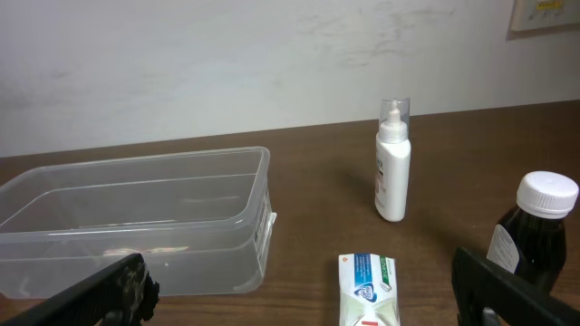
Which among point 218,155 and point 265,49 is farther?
point 265,49

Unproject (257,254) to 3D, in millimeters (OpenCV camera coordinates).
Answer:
(-27, 86, 271)

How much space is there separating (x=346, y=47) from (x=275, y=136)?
0.21 meters

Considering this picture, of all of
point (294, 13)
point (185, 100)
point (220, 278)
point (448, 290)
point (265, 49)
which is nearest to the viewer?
point (448, 290)

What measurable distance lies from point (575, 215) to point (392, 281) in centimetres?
23.9

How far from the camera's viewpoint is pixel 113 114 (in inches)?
25.41

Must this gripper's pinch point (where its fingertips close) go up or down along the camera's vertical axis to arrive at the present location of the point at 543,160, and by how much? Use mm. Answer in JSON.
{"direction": "up", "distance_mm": 37}

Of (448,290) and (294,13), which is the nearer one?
(448,290)

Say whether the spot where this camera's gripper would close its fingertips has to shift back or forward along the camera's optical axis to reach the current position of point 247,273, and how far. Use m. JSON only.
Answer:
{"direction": "forward", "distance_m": 0.180}

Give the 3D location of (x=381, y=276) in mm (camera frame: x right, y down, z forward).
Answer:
(79, 96, 245)

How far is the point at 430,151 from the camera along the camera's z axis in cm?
46.7

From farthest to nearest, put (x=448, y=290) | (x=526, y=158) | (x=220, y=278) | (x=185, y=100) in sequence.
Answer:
(x=185, y=100) > (x=526, y=158) > (x=220, y=278) > (x=448, y=290)

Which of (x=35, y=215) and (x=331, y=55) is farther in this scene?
(x=331, y=55)

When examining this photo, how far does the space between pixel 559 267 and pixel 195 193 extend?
362 millimetres

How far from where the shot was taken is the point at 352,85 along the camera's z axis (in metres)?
0.58

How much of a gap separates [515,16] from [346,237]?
0.48 m

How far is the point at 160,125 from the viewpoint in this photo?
2.135ft

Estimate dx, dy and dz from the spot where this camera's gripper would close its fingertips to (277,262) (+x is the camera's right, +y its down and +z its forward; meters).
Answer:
(-0.010, 0.073, 0.221)

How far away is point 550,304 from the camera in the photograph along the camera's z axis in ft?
0.20

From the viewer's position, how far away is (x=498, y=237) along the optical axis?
0.24 metres

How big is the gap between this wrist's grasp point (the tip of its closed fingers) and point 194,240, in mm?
172

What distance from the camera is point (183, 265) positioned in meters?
0.27

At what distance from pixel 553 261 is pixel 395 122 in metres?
0.17

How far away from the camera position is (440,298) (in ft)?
0.84

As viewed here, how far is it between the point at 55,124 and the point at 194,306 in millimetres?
630

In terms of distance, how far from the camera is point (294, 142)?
56.3 cm

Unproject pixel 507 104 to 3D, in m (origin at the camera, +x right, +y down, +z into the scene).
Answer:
(0.429, -0.112, 0.569)
